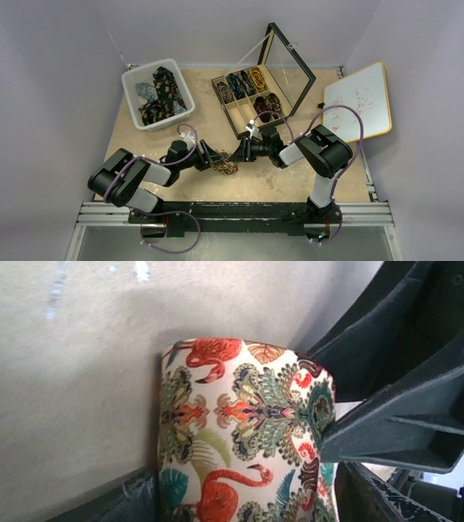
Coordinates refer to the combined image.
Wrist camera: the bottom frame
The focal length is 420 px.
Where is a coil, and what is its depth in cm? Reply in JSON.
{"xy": [246, 461], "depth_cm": 13.0}
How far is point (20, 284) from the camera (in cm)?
10.0
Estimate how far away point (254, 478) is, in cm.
13.0
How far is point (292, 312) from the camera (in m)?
0.22
